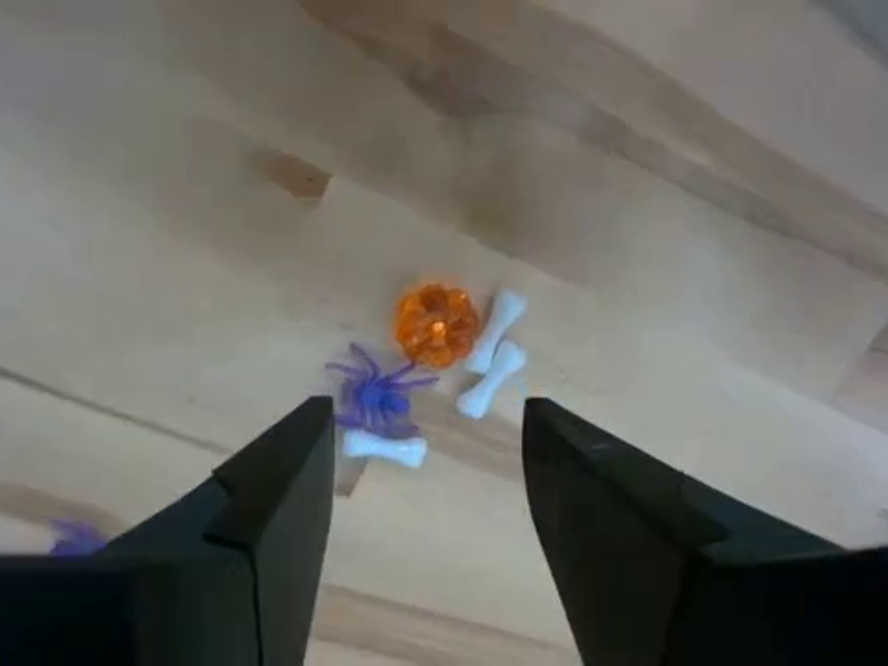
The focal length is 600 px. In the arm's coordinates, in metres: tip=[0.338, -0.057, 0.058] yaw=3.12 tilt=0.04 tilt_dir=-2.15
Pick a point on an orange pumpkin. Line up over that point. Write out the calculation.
Orange pumpkin: pixel (435, 320)
Spot straight below the gripper: (416, 323)
Gap right in the picture ≈ 0.005 m
Gap up in the picture ≈ 0.000 m
Picture right, in the arm's axes = (cos(yaw), sin(yaw)) = (cos(3.12), sin(3.12)) = (-1.000, 0.022)
Picture up, in the arm's axes = (-sin(yaw), cos(yaw)) = (-0.022, -1.000)
Move = gap right * picture right + gap up * picture up = 0.005 * (-1.000, 0.022) + 0.000 * (-0.022, -1.000) = (-0.005, 0.000) m
Goal = tip + move = (0.338, -0.057) + (-0.005, 0.000) = (0.333, -0.057) m
Length of the move = sqrt((-0.005)^2 + 0.000^2) = 0.005 m
Lined up already (within 0.02 m)? 0.005 < 0.02, so yes
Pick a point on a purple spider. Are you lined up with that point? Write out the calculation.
Purple spider: pixel (380, 393)
Spot straight below the gripper: (416, 323)
Gap right in the picture ≈ -0.010 m
Gap up in the picture ≈ -0.021 m
Picture right, in the arm's axes = (cos(yaw), sin(yaw)) = (cos(3.12), sin(3.12)) = (-1.000, 0.022)
Picture up, in the arm's axes = (-sin(yaw), cos(yaw)) = (-0.022, -1.000)
Move = gap right * picture right + gap up * picture up = -0.010 * (-1.000, 0.022) + (-0.021) * (-0.022, -1.000) = (0.010, 0.021) m
Goal = tip + move = (0.338, -0.057) + (0.010, 0.021) = (0.348, -0.036) m
Length of the move = sqrt(0.010^2 + 0.021^2) = 0.023 m
Lined up (within 0.02 m)? 0.023 >= 0.02, so no
